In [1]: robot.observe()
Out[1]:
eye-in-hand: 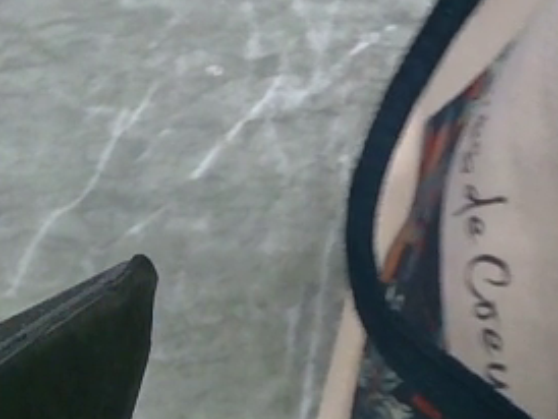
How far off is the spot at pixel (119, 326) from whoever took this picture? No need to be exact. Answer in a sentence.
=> The camera is 139 millimetres from the spot at pixel (119, 326).
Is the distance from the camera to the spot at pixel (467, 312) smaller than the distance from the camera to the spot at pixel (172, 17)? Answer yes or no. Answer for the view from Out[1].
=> Yes.
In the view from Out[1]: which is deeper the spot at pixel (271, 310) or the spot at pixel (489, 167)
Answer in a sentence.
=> I think the spot at pixel (271, 310).
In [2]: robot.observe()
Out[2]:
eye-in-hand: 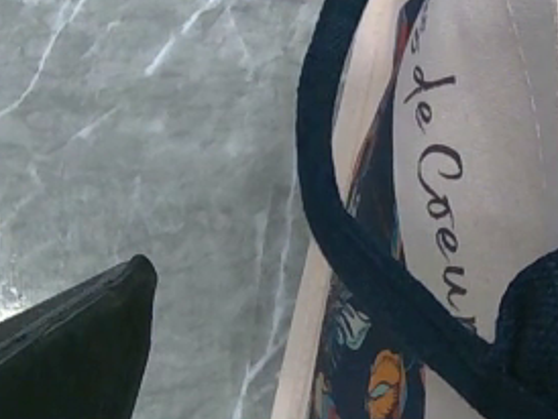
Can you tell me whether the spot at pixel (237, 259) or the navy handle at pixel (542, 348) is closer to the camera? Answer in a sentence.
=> The closer one is the navy handle at pixel (542, 348).
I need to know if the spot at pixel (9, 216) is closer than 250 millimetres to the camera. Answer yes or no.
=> No.
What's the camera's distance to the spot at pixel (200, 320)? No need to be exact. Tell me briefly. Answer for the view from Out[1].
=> Around 400 millimetres.
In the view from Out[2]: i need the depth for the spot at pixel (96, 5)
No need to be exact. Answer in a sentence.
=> The spot at pixel (96, 5) sits about 393 millimetres away.
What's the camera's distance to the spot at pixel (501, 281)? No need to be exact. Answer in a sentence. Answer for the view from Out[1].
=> Its depth is about 206 millimetres.
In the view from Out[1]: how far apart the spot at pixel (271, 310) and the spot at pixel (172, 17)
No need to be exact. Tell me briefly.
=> About 174 millimetres apart.
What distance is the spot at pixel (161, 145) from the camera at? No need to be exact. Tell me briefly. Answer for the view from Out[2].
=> Looks like 384 millimetres.
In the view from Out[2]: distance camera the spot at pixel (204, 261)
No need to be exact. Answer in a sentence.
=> I'd say 375 millimetres.
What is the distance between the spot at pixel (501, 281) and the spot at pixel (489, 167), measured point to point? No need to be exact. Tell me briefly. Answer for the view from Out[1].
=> roughly 33 millimetres
